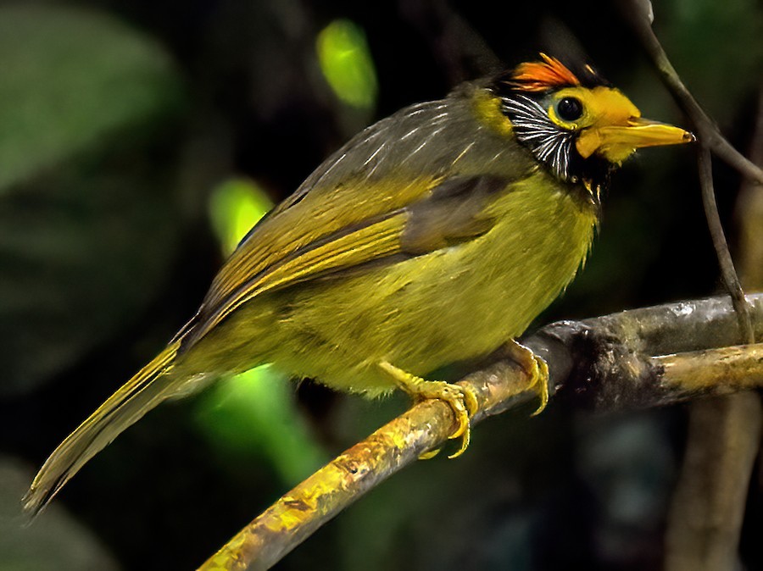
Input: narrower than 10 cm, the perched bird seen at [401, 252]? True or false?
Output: True
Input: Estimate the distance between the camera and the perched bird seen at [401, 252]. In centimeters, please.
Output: 30.3
